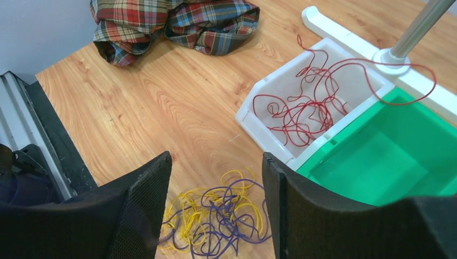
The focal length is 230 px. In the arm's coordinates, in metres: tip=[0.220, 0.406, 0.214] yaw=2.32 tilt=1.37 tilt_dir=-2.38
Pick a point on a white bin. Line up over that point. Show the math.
White bin: at (258, 132)
Where the gripper would land: (233, 211)
Offset right in the picture ≈ 0.040 m
Offset up in the picture ≈ 0.101 m
Picture right, in the arm's axes = (cos(yaw), sin(yaw)) = (cos(2.32), sin(2.32)) = (-0.681, 0.732)
Picture up, in the arm's axes = (-sin(yaw), cos(yaw)) = (-0.732, -0.681)
Move = offset right · picture right + offset up · picture up = 0.040 · (-0.681, 0.732) + 0.101 · (-0.732, -0.681) = (-0.101, -0.040) m
New position = tip + move = (0.220, 0.406) + (-0.101, -0.040) = (0.119, 0.366) m
Length of the move = √((-0.101)² + (-0.040)²) = 0.109 m
Already lined up (within 0.02 m)? 0.109 ≥ 0.02, so no
